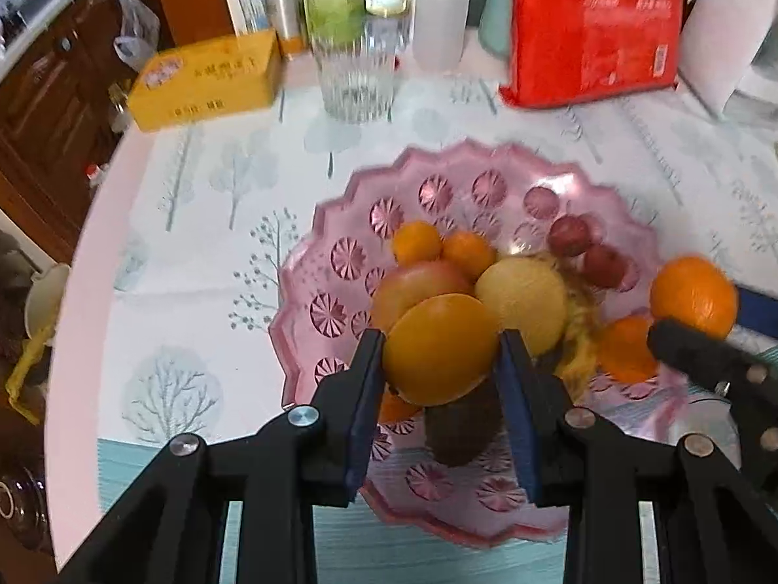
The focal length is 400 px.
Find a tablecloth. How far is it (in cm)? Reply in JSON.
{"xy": [188, 188], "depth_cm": 34.7}
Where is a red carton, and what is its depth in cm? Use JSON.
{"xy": [593, 39], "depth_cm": 37.9}
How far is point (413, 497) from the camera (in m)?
0.187
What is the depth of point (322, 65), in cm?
35.1
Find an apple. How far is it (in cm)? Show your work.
Location: (417, 287)
Edges: (370, 310), (454, 271)
Span in pixels = √((454 - 370)² + (310 - 271)²) = 93 px
Physical span ≈ 5.7 cm
Distance = focal length × physical span / span in pixels = 400 × 5.7 / 93 = 24.5 cm
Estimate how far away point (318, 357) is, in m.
0.232
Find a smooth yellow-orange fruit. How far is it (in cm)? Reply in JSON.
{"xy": [441, 349], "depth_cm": 10.6}
